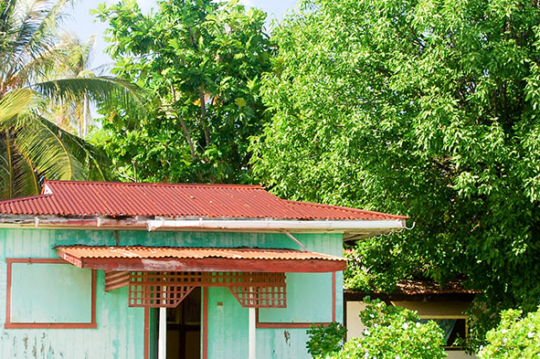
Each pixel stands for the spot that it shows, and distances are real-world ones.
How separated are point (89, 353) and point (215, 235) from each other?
8.99 ft

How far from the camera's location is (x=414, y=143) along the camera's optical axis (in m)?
17.4

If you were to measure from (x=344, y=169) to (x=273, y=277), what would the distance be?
4.94 metres

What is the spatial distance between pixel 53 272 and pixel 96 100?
8.53 m

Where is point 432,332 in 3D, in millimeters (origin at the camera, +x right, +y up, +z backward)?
(2462, -2324, -13475)

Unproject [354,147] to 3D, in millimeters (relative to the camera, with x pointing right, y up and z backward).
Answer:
(1695, 637, -17849)

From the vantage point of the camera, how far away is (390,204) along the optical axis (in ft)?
58.8

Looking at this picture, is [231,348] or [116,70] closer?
[231,348]

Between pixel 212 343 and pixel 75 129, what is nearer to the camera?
pixel 212 343

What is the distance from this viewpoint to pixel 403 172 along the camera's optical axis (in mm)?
17664

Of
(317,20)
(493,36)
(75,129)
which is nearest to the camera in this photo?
(493,36)

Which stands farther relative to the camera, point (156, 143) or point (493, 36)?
point (156, 143)

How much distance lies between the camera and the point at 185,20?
2704 centimetres

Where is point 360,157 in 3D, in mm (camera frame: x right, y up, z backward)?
(1809, 438, -17891)

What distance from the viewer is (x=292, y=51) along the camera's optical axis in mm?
22386

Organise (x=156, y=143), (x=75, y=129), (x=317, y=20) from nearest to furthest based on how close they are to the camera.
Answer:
(x=317, y=20)
(x=156, y=143)
(x=75, y=129)

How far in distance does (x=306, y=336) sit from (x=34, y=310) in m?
4.35

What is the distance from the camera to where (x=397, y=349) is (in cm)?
1315

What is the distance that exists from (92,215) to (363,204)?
6930 millimetres

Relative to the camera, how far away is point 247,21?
27.4 metres

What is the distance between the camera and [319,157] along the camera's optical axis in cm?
2055

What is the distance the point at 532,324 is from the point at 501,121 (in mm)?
8925

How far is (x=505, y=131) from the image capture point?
17230 millimetres
